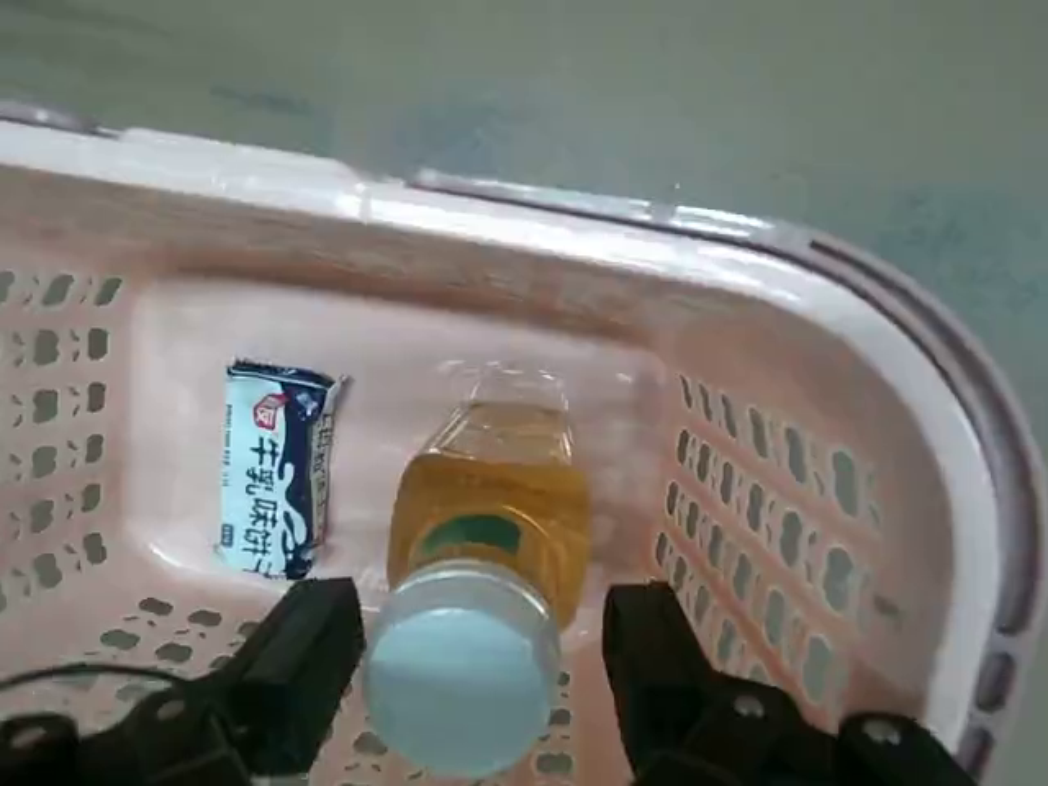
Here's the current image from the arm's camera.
At full length, the packet measures close to 8.8 cm.
Between the pink basket and the packet, the lens is nearest to the pink basket.
The width of the packet is 4.2 cm.
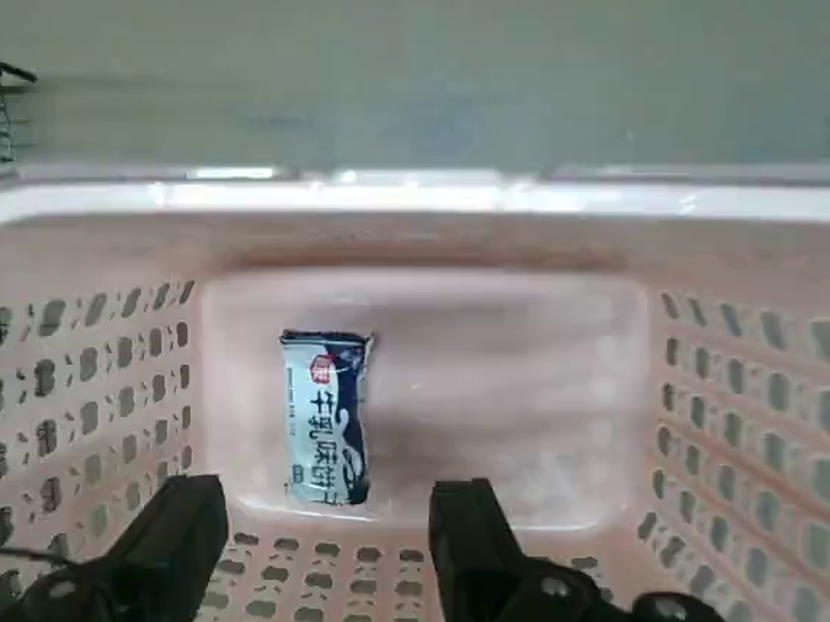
At full length, the white packet measures close to 8.8 cm.
The width of the white packet is 3.7 cm.
